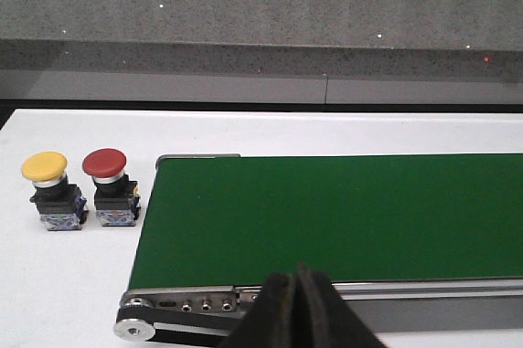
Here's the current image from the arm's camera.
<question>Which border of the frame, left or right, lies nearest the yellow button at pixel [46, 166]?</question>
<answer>left</answer>
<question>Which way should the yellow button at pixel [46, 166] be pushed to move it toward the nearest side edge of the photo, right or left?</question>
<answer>left</answer>
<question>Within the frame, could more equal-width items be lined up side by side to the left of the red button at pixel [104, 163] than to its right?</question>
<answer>no</answer>
